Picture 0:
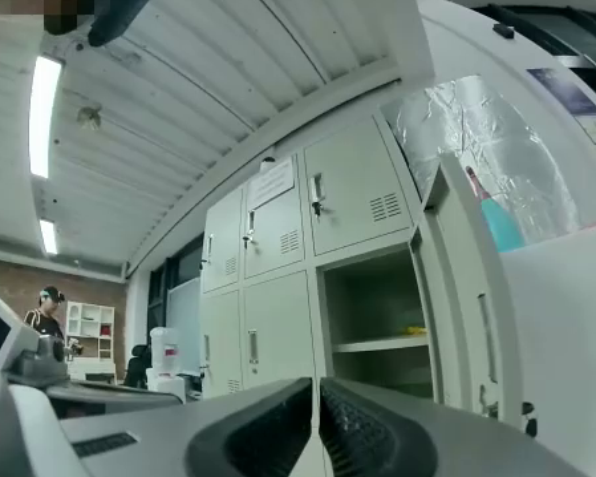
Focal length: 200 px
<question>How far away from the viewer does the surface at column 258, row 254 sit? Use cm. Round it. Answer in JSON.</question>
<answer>{"value_cm": 69}</answer>
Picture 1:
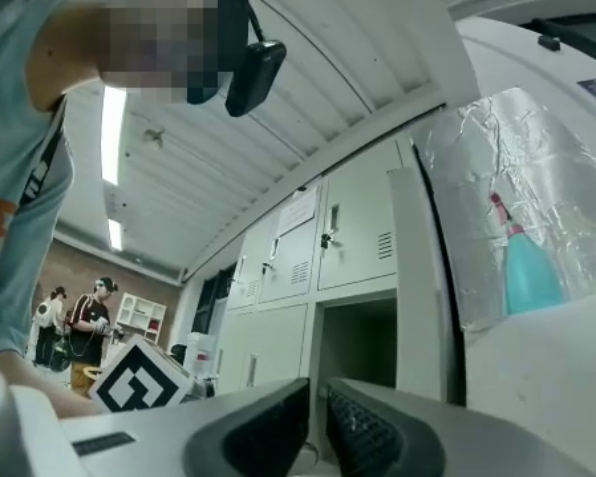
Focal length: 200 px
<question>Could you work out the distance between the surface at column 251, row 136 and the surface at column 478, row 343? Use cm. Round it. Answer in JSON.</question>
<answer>{"value_cm": 203}</answer>
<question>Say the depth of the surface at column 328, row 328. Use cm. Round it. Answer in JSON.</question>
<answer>{"value_cm": 47}</answer>
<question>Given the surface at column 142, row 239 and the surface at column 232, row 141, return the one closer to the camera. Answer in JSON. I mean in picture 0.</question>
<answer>{"value": "surface at column 232, row 141"}</answer>
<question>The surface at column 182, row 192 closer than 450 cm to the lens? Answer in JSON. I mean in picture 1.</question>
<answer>{"value": true}</answer>
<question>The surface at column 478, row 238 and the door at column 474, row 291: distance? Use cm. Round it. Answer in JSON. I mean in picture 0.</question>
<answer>{"value_cm": 6}</answer>
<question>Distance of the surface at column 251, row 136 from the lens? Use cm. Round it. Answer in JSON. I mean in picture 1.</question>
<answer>{"value_cm": 178}</answer>
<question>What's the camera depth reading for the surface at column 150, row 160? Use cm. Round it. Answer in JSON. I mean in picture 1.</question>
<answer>{"value_cm": 200}</answer>
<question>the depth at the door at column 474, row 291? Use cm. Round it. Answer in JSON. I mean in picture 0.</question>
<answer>{"value_cm": 16}</answer>
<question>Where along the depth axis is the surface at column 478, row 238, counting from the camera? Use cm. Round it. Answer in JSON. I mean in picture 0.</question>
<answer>{"value_cm": 15}</answer>
